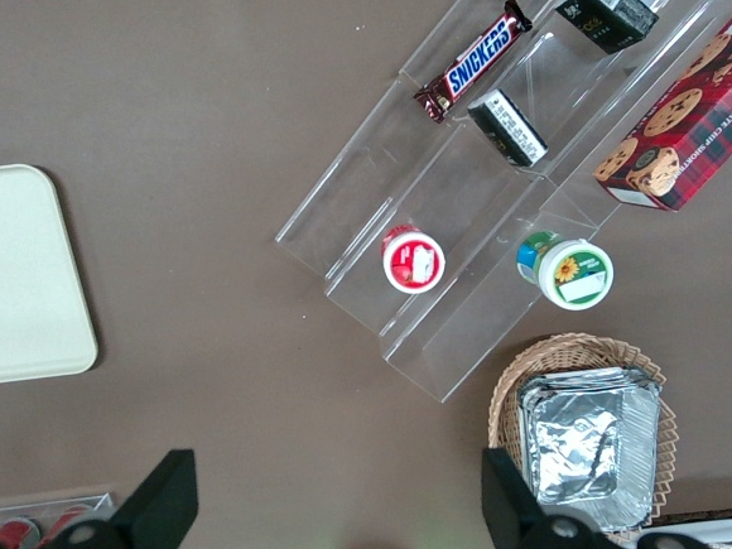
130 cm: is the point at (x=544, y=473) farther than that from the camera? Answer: Nope
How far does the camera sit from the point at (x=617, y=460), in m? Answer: 0.609 m
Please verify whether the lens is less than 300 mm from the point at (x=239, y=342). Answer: Nope
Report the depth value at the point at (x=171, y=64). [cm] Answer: 55.2 cm
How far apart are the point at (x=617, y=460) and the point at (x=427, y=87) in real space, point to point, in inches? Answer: 19.4 in
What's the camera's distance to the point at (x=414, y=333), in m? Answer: 0.621 m
